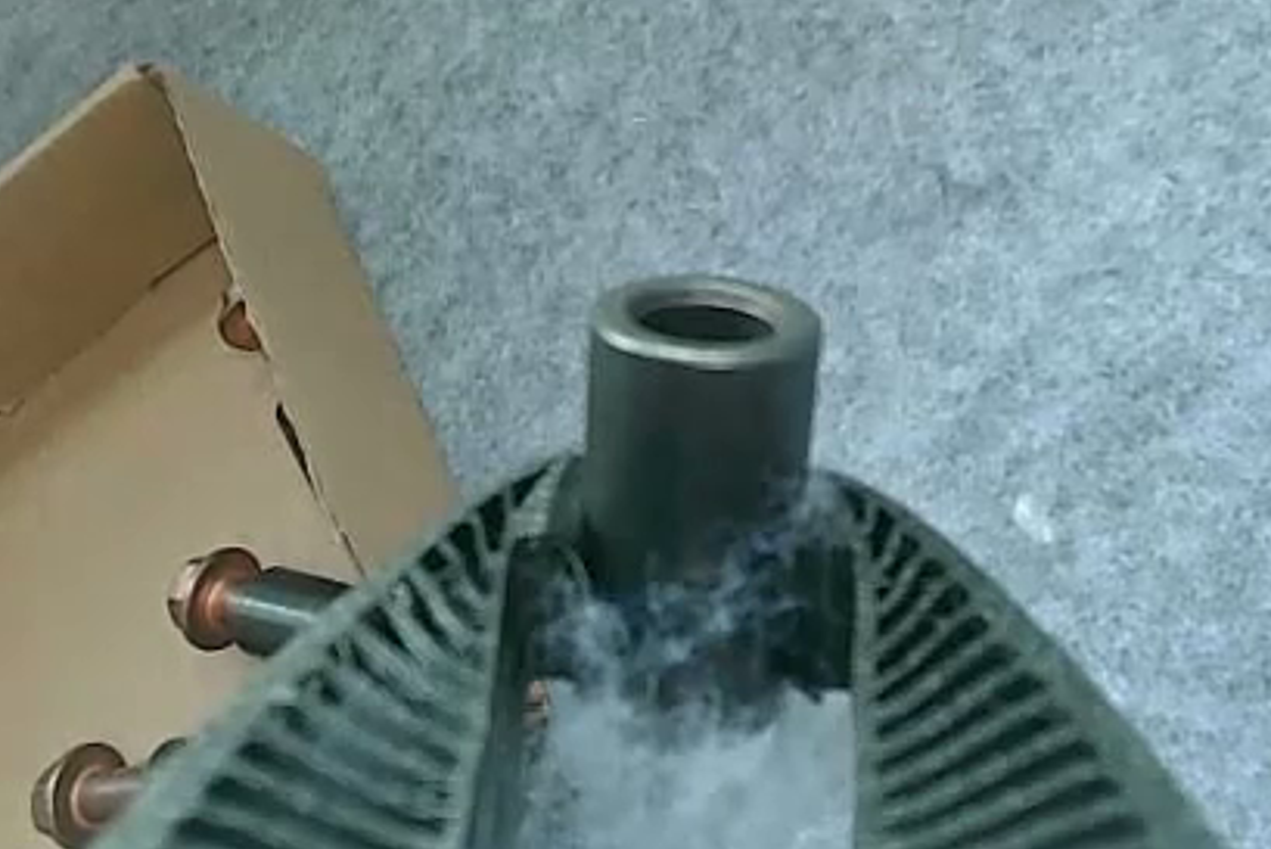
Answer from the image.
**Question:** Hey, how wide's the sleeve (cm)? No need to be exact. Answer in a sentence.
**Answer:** My estimate is 2 cm.

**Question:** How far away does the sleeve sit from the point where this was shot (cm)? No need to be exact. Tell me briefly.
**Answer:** Roughly 11 cm.

